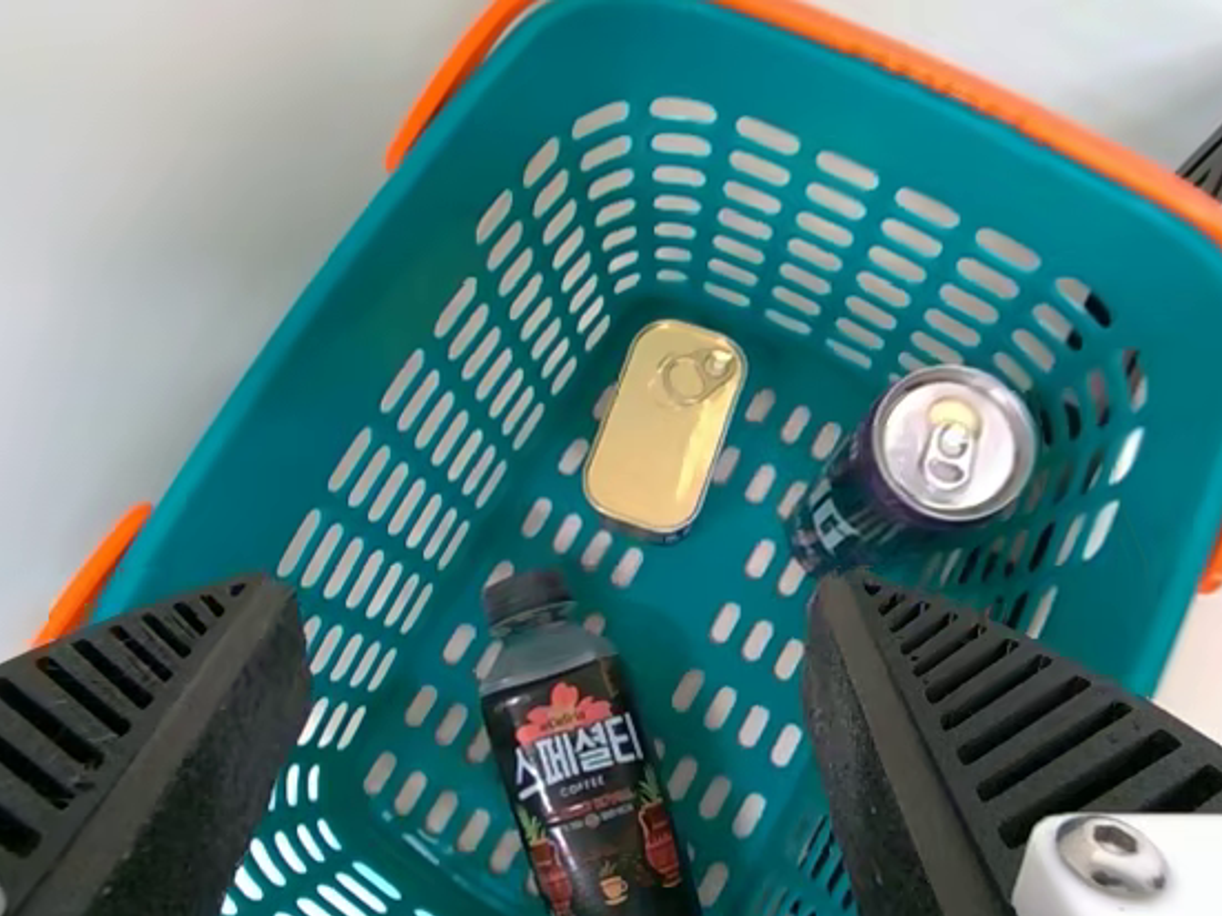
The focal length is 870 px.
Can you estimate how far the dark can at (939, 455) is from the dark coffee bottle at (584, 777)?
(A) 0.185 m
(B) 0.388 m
A
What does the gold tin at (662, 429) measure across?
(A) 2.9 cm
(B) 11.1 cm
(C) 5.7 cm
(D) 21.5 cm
C
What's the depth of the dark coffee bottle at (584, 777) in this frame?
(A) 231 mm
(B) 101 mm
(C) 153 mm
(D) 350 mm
D
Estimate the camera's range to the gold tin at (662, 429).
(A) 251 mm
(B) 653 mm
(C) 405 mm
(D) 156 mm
C
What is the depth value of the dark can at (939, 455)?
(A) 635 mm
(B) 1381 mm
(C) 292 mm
C
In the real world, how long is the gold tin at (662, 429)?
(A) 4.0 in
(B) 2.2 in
A
